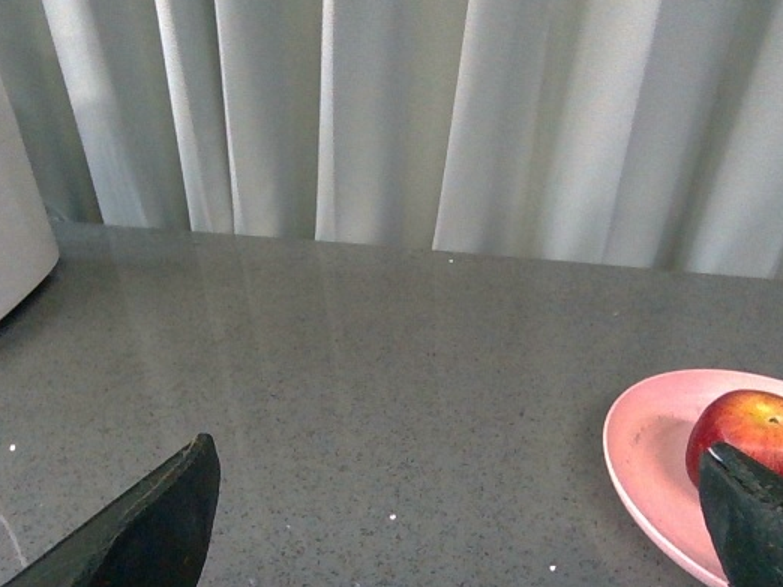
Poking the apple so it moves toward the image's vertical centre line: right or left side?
Right.

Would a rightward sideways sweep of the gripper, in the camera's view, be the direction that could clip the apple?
Yes.

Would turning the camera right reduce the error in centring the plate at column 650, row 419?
Yes.

